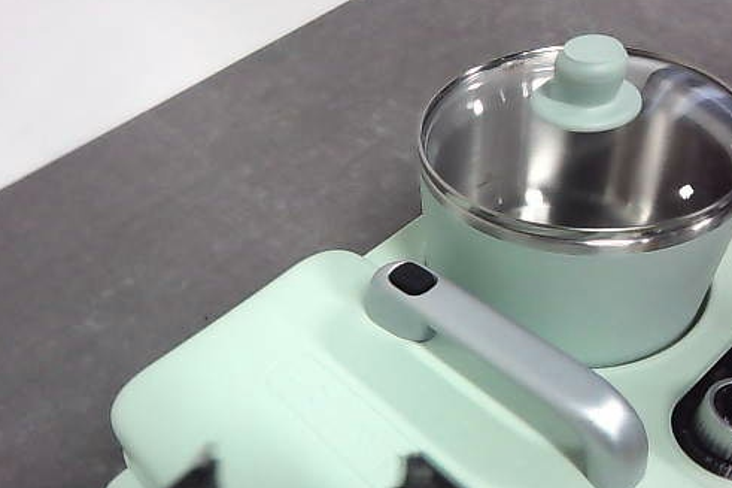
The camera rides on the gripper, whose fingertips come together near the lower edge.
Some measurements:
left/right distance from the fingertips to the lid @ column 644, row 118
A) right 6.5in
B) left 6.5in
A) right 6.5in
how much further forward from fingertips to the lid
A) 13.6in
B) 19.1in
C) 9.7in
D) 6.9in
C) 9.7in
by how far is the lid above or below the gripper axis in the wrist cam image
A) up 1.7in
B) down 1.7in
A) up 1.7in
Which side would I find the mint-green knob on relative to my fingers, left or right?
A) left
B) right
B) right
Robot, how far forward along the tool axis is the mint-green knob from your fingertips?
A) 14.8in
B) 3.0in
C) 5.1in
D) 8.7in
D) 8.7in
